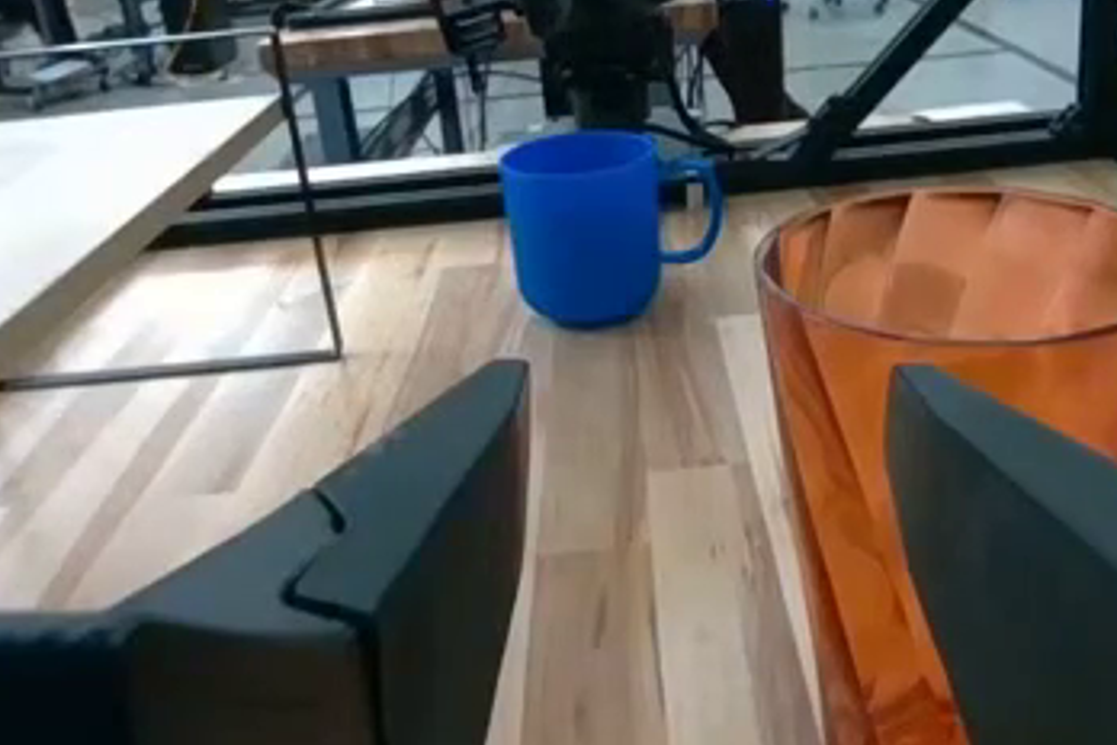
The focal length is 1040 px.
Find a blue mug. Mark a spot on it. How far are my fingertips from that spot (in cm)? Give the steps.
Where the fingertips would meet: at (729, 415), depth ≈ 11.0 cm
Blue mug: at (579, 178), depth ≈ 54.5 cm
Forward = object depth − fingertip depth = 54.5 − 11.0 = 43.5 cm
Right of the fingertips ≈ -3.8 cm
Down from the fingertips ≈ -4.8 cm
Straight-line distance = √(forward² + right² + down²) = √(43.5² + (-3.8)² + (-4.8)²) = 43.9 cm
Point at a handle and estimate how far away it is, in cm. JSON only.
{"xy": [714, 194], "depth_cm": 61.2}
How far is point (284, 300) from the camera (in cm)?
66.1
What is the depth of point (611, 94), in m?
0.745
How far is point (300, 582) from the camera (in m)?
0.062
